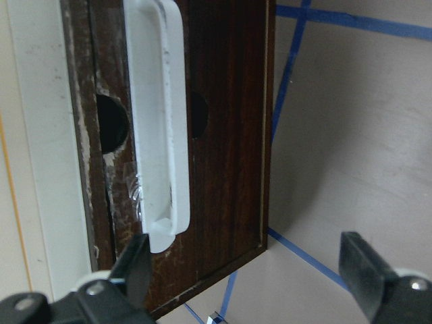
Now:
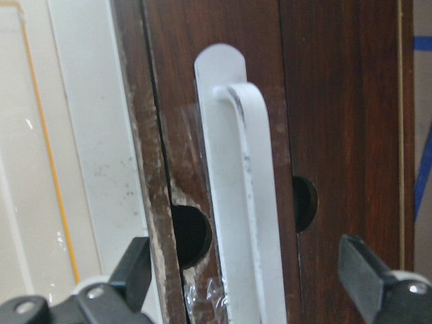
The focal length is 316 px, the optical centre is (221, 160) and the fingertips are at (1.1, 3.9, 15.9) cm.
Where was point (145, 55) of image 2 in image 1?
out of view
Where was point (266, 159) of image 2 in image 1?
[180, 57]
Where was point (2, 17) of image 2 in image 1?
out of view
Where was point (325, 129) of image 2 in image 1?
[215, 59]
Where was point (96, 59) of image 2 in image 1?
out of view
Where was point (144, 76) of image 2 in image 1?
out of view
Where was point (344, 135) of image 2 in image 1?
[228, 67]
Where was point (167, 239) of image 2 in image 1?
[92, 122]
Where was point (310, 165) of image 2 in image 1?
[204, 84]
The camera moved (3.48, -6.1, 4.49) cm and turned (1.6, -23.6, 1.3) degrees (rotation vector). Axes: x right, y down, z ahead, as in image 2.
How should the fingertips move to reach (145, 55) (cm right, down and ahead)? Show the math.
Same point in image 1: out of view, so can't triangulate
Depth ≈ 16.1 cm
Right of the camera = (x - centre x) · depth / focal length = (145 - 221) · 16.1 / 316 = -3.9 cm
Down from the camera = (y - centre y) · depth / focal length = (55 - 160) · 16.1 / 316 = -5.3 cm
From the fingertips = (right, down, depth) - fingertips = (-3.9, -5.3, 16.1) - (1.1, 3.9, 15.9) = (-5.0, -9.2, 0.2) cm
Would the fingertips close on that exact spot? no
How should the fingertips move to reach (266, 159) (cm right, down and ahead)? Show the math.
Same point in image 1: (180, 57)
Lens distortion: small
Corrected for the turn = (180, 57) rotated by (-1.6, 23.6, -1.3) degrees = (310, 63)
Parallax in y = 63 - 159 = -96 px
Pixels from centre = 63 - 160 = -97 px
Depth = (focal length · move down - pixels from centre · move ahead) / parallax = (316 · (-6.1) - (-97) · 4.49) / (-96) = (-1927.6 - (-435.53)) / (-96) = -1492.07 / (-96) = 15.5 cm
Right of the camera = (x - centre x) · depth / focal length = (266 - 221) · 15.5 / 316 = 2.2 cm
Down from the camera = (y - centre y) · depth / focal length = (159 - 160) · 15.5 / 316 = 0.0 cm
From the fingertips = (right, down, depth) - fingertips = (2.2, 0.0, 15.5) - (1.1, 3.9, 15.9) = (1.1, -3.9, -0.4) cm
Would the fingertips close on that exact spot? no
